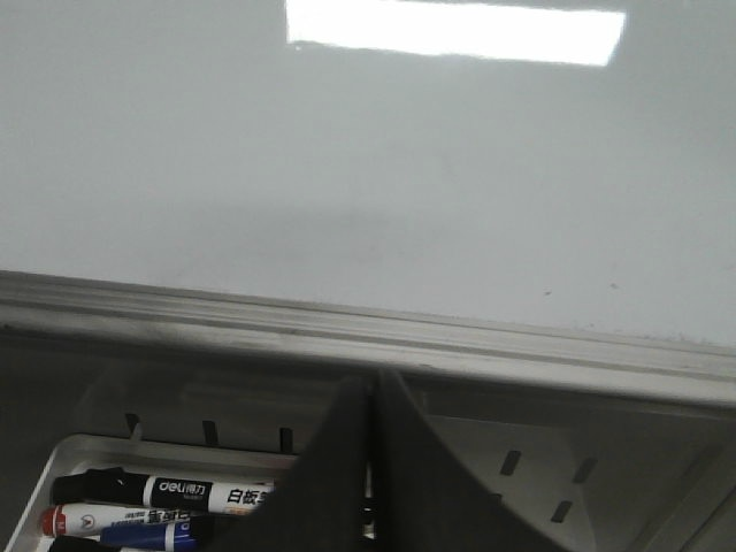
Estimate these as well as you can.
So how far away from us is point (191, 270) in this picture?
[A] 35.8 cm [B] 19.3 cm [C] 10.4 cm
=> [B] 19.3 cm
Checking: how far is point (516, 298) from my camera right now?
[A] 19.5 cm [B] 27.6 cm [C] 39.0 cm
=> [A] 19.5 cm
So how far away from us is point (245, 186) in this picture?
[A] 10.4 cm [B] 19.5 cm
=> [B] 19.5 cm
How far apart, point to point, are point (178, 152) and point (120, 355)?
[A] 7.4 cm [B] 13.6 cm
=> [A] 7.4 cm
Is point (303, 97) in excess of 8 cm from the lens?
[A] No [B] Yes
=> [B] Yes
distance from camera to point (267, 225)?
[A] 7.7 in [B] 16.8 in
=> [A] 7.7 in
